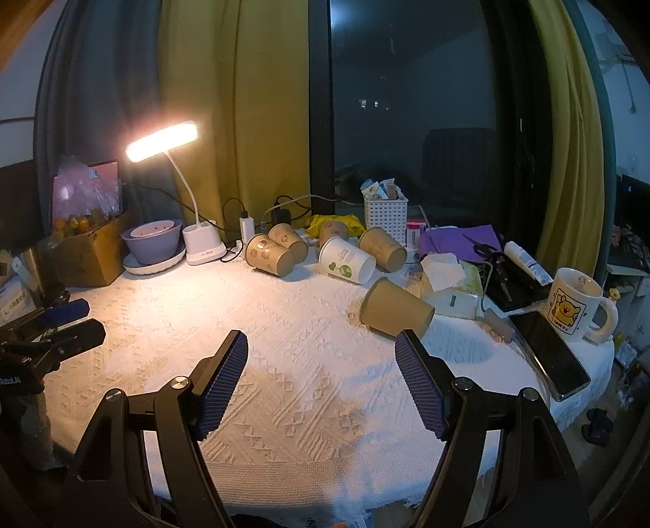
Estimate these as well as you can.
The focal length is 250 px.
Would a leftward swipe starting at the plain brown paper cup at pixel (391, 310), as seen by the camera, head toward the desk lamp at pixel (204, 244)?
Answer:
Yes
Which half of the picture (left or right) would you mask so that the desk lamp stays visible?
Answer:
Right
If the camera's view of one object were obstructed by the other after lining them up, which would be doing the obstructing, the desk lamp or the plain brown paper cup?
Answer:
The plain brown paper cup
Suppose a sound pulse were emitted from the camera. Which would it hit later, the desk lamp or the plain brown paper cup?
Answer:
The desk lamp
